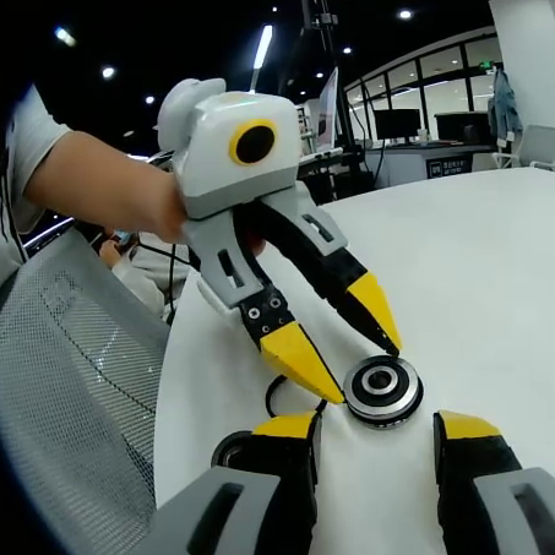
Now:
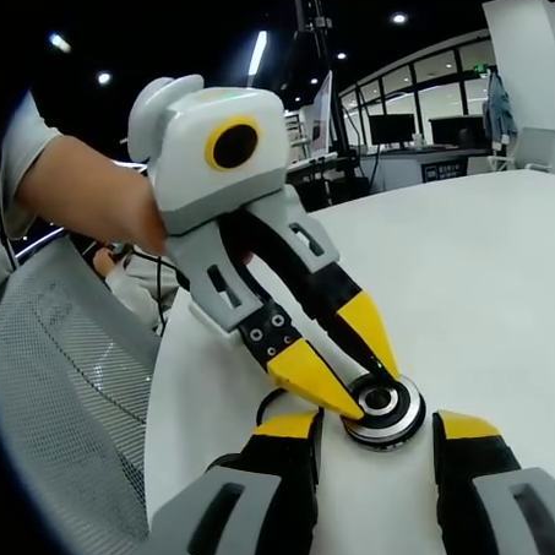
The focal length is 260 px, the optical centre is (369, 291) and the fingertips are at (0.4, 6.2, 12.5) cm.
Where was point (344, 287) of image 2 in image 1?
[352, 268]
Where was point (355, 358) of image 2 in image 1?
[362, 331]
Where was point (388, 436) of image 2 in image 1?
[387, 414]
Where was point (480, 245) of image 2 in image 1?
[481, 241]
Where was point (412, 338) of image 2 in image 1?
[413, 327]
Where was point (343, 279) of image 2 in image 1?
[351, 262]
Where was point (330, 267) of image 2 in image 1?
[339, 252]
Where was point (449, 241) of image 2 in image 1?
[451, 237]
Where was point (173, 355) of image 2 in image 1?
[182, 339]
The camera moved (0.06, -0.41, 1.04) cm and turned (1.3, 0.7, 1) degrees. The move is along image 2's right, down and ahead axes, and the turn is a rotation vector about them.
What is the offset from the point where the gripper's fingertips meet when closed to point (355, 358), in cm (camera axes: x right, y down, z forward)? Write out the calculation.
Same point in image 1: (362, 331)
Lens distortion: too large to triangulate
Estimated depth: about 13.7 cm
Right of the camera = (x - centre x) * depth / focal length = (355 - 369) * 13.7 / 260 = -0.7 cm
Down from the camera = (y - centre y) * depth / focal length = (358 - 291) * 13.7 / 260 = 3.5 cm
From the fingertips = (right, down, depth) - fingertips = (-0.7, 3.5, 13.7) - (0.4, 6.2, 12.5) = (-1.1, -2.7, 1.2) cm
Between the fingers? no
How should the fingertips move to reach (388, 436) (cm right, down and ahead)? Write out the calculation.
Same point in image 1: (387, 414)
Lens distortion: too large to triangulate
Estimated depth: about 10.7 cm
Right of the camera: about 0.9 cm
Down from the camera: about 6.7 cm
From the fingertips = (right, down, depth) - fingertips = (0.9, 6.7, 10.7) - (0.4, 6.2, 12.5) = (0.5, 0.5, -1.8) cm
Between the fingers? yes
